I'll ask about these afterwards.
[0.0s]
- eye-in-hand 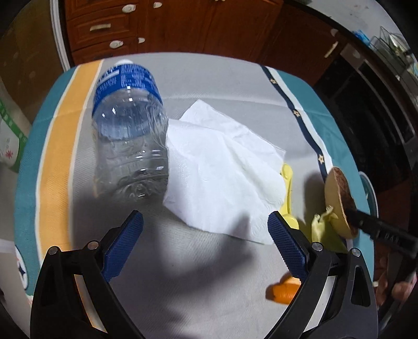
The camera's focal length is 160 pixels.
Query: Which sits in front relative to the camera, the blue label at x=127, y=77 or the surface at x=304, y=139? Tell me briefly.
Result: It looks like the blue label at x=127, y=77 is nearer.
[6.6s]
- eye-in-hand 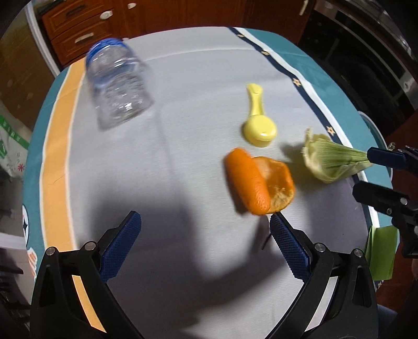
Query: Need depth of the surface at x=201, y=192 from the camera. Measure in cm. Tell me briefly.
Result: 12.4 centimeters or so.
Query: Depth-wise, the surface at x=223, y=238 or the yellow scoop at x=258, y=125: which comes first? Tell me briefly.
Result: Looks like the surface at x=223, y=238.
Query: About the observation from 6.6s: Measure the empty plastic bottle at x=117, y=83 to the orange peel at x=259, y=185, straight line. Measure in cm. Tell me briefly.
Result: That's roughly 14.2 centimeters.
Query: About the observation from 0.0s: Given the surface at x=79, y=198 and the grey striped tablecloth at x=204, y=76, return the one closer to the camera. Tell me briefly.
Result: The surface at x=79, y=198 is closest.
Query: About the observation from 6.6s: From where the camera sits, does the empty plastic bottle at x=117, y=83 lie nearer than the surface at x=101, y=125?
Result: Yes
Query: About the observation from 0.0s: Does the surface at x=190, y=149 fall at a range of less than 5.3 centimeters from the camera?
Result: No
